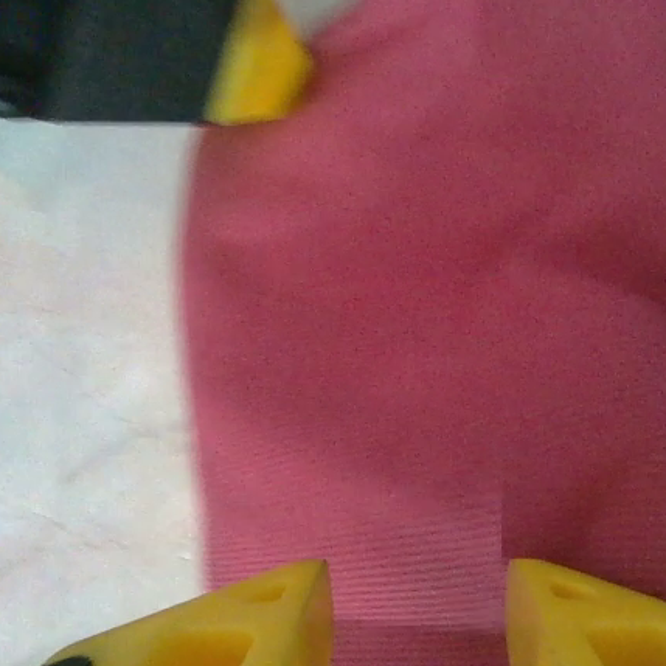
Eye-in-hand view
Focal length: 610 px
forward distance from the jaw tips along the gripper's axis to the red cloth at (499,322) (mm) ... 62
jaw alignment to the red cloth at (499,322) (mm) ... right by 19, up by 19
